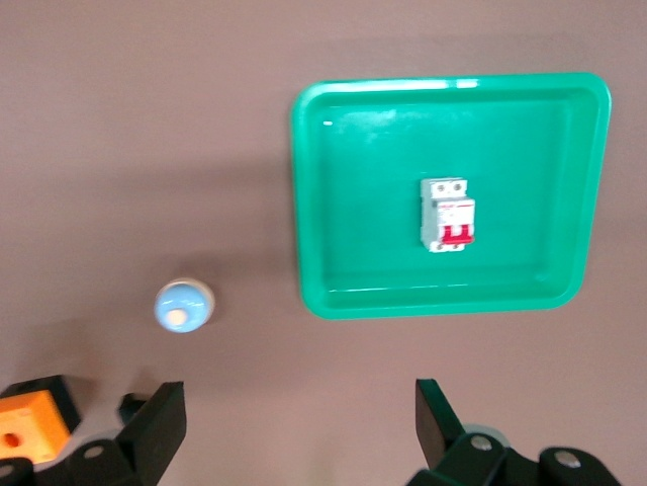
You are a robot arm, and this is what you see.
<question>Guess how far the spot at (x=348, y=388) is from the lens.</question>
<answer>52.7 cm</answer>
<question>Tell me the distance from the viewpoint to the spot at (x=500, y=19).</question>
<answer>40.0 cm</answer>
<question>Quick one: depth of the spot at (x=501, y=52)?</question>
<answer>40.9 cm</answer>
